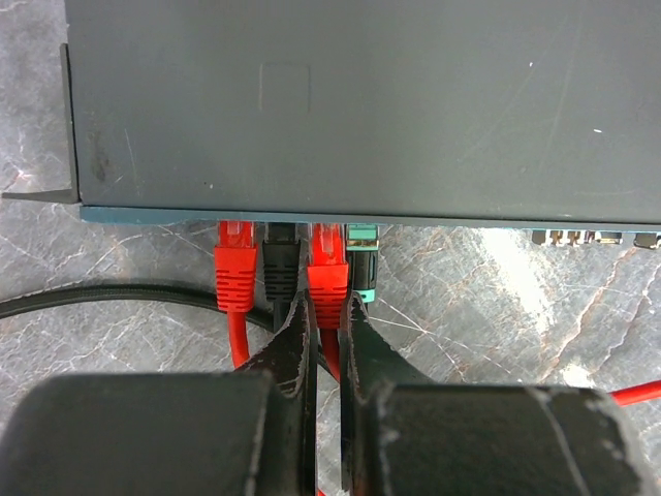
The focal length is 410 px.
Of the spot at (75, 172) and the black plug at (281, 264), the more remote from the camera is the black plug at (281, 264).
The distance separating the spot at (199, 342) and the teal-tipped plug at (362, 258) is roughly 76 mm.
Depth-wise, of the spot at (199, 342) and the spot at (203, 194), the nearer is the spot at (203, 194).
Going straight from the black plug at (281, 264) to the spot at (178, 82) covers 65 mm.
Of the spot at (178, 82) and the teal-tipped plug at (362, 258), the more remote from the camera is the teal-tipped plug at (362, 258).
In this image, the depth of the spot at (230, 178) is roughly 111 mm.
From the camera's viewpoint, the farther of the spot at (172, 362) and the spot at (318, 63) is the spot at (172, 362).
